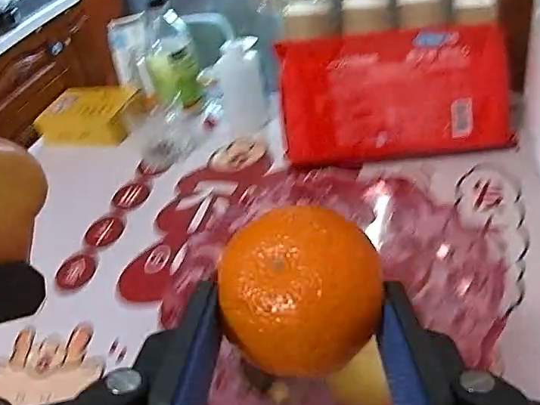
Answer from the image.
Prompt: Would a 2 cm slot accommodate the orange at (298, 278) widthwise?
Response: No

